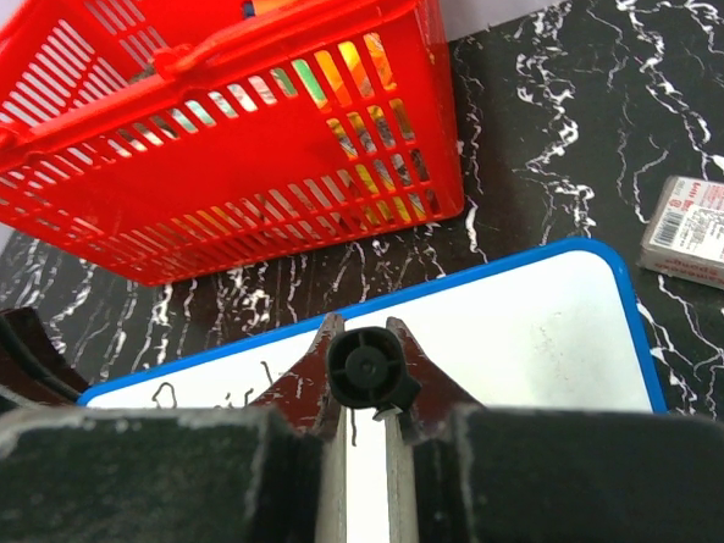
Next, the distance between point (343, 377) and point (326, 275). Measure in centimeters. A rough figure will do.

approx. 39 centimetres

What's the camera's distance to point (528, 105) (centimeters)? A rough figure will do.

approx. 47 centimetres

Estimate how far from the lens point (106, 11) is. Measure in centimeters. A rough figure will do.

approx. 56 centimetres

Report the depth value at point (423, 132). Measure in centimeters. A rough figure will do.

approx. 33 centimetres

